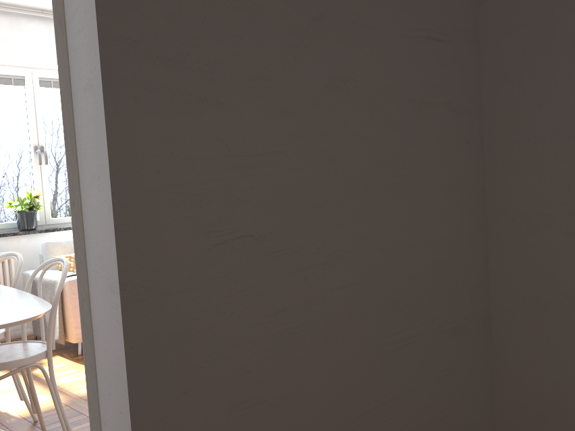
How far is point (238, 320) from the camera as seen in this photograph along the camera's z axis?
1052mm

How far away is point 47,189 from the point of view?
576 centimetres

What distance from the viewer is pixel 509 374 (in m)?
1.64

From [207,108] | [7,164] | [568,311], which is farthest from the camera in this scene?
[7,164]

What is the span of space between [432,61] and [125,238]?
0.92 meters

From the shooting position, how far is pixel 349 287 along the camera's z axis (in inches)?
49.4

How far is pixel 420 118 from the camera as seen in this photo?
1436 millimetres

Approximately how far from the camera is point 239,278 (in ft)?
3.46

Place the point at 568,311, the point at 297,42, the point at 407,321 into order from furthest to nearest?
1. the point at 568,311
2. the point at 407,321
3. the point at 297,42

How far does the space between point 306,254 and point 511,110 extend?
779 mm

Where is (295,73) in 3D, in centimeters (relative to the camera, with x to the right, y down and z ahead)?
(2, -27, 115)

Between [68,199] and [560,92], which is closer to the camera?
[560,92]

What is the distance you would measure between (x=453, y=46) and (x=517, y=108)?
237mm

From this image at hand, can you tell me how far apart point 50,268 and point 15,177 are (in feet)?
3.34

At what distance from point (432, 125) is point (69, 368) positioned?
3633 millimetres

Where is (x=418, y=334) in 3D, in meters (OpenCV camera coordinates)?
(0.31, 0.28, 1.43)

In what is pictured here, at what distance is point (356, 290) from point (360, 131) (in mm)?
339

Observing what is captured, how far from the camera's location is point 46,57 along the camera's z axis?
5.55 metres

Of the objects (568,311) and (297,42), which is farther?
(568,311)

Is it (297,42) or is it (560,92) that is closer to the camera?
(297,42)

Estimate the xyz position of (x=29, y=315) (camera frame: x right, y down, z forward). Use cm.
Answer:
(-98, 38, 230)

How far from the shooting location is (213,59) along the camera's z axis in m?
1.02

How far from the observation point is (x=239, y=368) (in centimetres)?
105
